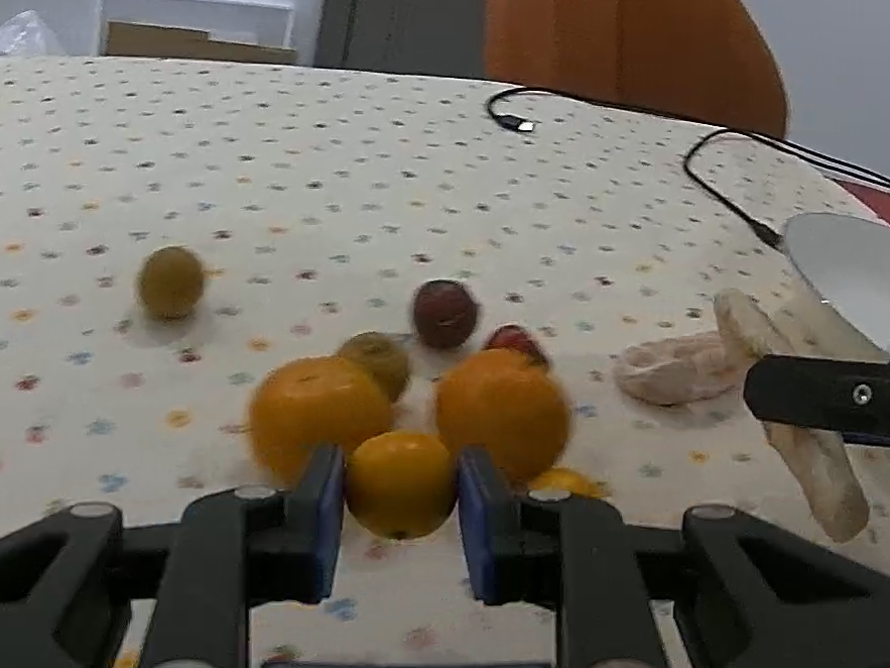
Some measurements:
At what distance from the camera does the small brownish-green round fruit at 174,276 appear? No need to be exact. Tell me briefly.

26 cm, roughly.

is the small brownish-green round fruit at 174,276 thinner than 0.99 cm across

No

